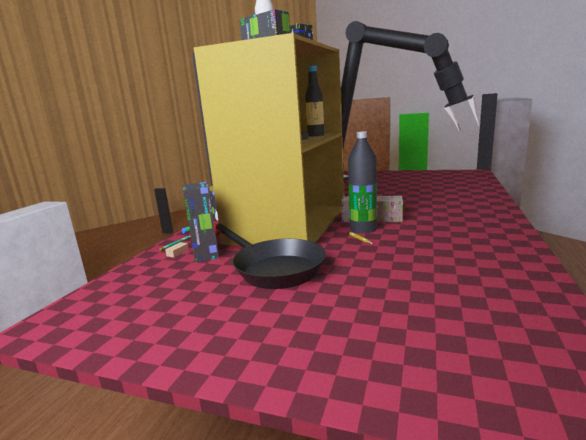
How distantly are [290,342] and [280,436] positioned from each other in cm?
84.5

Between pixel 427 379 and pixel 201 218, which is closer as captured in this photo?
pixel 427 379

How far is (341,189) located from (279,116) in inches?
20.83

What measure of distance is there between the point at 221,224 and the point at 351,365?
26.68 inches

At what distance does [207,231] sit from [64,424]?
3.532 ft

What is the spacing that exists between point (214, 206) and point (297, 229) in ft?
1.573

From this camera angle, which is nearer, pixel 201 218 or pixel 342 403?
pixel 342 403

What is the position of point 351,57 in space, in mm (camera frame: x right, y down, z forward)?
(205, -572, 1324)

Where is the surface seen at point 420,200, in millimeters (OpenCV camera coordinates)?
(511, -78, 1501)

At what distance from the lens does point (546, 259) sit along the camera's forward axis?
92.9cm

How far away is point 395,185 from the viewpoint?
1766mm

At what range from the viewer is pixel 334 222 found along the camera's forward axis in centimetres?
131.9

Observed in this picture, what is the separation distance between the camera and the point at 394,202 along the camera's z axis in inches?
49.43

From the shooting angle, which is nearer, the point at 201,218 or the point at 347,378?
the point at 347,378

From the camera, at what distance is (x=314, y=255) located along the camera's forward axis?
1007mm

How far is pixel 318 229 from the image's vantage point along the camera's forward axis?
1234mm

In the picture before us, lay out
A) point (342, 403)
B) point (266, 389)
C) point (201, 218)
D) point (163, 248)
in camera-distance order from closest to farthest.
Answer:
point (342, 403)
point (266, 389)
point (201, 218)
point (163, 248)

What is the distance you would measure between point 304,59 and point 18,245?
66.46 inches

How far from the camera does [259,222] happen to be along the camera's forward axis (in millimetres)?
1116

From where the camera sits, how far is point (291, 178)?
1.034 meters

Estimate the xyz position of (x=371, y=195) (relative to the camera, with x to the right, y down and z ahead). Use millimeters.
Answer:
(241, -76, 1159)

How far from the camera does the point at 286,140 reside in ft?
3.300

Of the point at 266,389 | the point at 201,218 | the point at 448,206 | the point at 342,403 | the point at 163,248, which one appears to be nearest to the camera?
the point at 342,403
